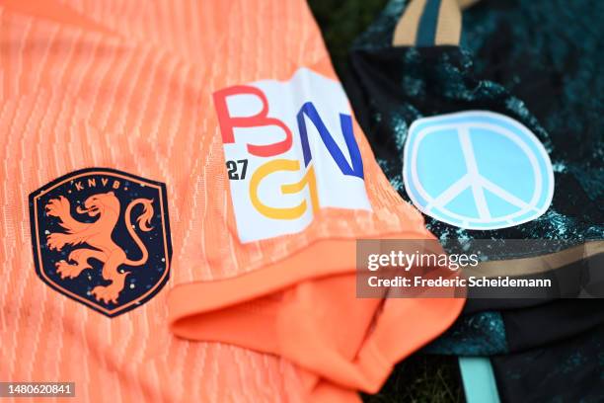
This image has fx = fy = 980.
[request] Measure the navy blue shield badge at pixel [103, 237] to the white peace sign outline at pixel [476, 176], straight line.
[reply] About 19.5 cm, straight-line.
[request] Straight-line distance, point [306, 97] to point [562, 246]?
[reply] The distance is about 14.8 cm.
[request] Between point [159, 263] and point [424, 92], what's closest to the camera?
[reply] Point [159, 263], it seems.
